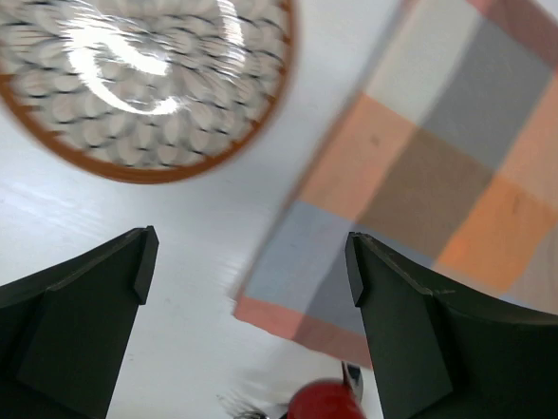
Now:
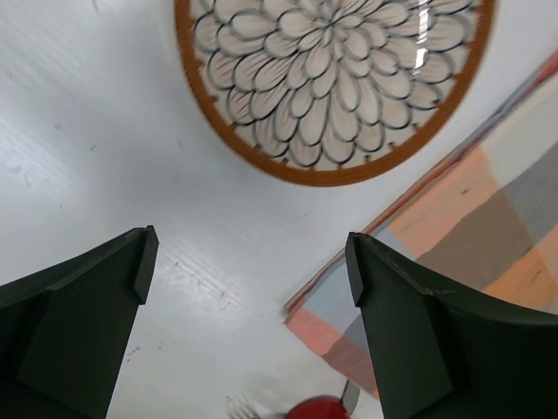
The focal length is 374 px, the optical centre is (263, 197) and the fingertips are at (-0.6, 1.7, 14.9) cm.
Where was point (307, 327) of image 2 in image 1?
[260, 313]
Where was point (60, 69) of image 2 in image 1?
out of view
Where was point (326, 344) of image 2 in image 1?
[290, 327]
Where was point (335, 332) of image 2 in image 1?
[294, 313]
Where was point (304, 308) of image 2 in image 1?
[247, 295]
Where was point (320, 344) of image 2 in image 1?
[282, 328]
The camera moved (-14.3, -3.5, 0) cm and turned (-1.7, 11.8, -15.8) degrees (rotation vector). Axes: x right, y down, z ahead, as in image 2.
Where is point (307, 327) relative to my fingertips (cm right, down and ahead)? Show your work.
In image 1: (260, 313)
Lens distortion: small
Without the rotation = (260, 313) rotated by (1.7, -11.8, 15.8) degrees = (152, 288)
Parallax in x = 152 - 307 = -155 px
Pixels from centre = 152 - 263 = -111 px
Depth = (focal length × move right - pixels from centre × move ahead) / parallax = (374 × (-14.3) - (-111) × 0) / (-155) = (-5348.2 - 0) / (-155) = -5348.2 / (-155) = 34.5 cm
Right of the camera = (x - centre x) × depth / focal length = (307 - 263) × 34.5 / 374 = 4.1 cm
Down from the camera = (y - centre y) × depth / focal length = (327 - 197) × 34.5 / 374 = 12.0 cm
From the fingertips = (right, down, depth) - fingertips = (4.1, 12.0, 34.5) - (-0.6, 1.7, 14.9) = (4.7, 10.3, 19.6) cm
Would closing now pinch that exact spot? no
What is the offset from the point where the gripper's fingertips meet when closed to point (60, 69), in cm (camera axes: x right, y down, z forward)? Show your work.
In image 1: out of view, so can't triangulate
Depth ≈ 21.7 cm
Right of the camera ≈ -12.0 cm
Down from the camera ≈ -7.5 cm
From the fingertips = (right, down, depth) - fingertips = (-12.0, -7.5, 21.7) - (-0.6, 1.7, 14.9) = (-11.4, -9.2, 6.8) cm
Would closing now pinch that exact spot? no
